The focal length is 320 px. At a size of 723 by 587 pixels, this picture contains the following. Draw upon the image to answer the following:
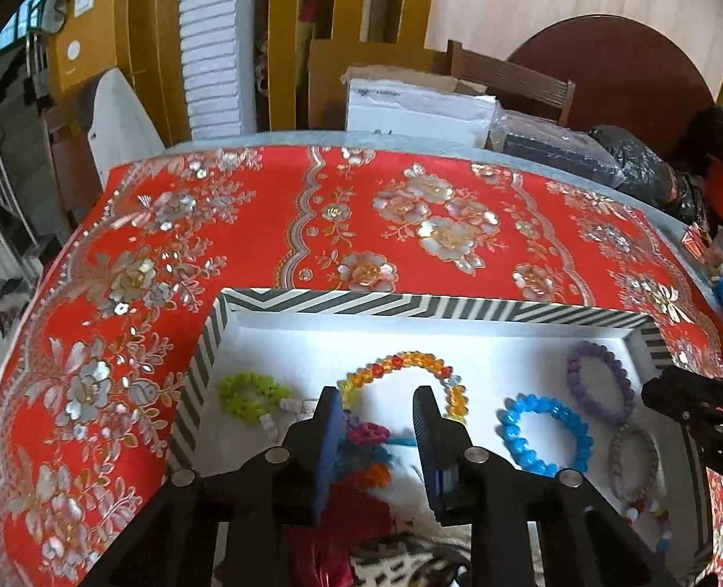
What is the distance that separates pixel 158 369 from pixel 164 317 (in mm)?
43

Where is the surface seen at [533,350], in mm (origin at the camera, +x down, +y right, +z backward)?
(39, 120, -194)

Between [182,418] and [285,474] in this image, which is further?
[182,418]

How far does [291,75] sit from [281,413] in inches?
35.90

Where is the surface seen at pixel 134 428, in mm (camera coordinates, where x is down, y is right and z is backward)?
(79, -142, -143)

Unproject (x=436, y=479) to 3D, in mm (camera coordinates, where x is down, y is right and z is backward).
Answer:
(47, 18, -68)

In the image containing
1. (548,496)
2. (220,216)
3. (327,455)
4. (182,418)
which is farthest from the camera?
(220,216)

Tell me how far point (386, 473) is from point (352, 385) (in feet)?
0.177

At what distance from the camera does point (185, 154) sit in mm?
346

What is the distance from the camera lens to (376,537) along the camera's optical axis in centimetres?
10.2

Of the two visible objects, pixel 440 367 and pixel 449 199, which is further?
pixel 449 199

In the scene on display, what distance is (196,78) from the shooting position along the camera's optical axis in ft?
2.276

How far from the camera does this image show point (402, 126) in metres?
0.492

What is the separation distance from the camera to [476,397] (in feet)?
0.560

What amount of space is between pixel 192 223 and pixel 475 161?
355 mm

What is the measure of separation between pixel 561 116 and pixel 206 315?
985 millimetres

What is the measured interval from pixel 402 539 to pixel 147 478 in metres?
0.142

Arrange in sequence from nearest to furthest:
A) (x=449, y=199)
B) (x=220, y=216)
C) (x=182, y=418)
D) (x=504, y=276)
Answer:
1. (x=182, y=418)
2. (x=504, y=276)
3. (x=220, y=216)
4. (x=449, y=199)

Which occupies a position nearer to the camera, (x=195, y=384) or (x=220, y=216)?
(x=195, y=384)

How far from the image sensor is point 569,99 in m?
0.626

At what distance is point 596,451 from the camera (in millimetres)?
144

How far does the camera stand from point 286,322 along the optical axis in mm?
187

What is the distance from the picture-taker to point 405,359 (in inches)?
7.17
